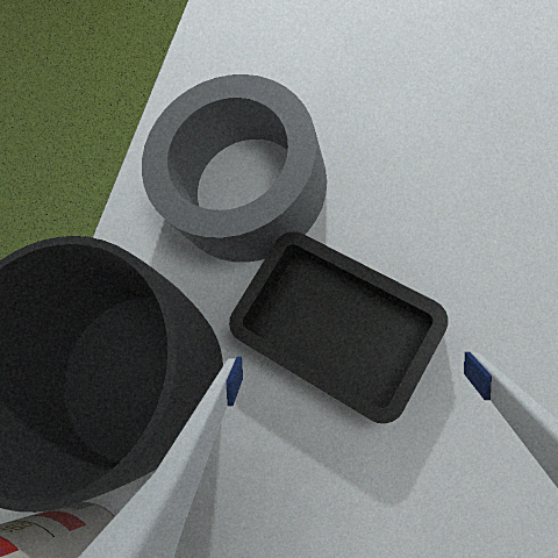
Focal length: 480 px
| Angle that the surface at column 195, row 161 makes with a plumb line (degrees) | 0 |
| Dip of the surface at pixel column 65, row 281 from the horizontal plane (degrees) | 85 |
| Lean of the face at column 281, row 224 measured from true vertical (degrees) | 0 |
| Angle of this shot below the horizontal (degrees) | 70 |
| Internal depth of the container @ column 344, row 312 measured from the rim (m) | 0.02 |
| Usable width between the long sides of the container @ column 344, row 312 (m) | 0.06 |
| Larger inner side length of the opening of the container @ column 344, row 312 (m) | 0.10 |
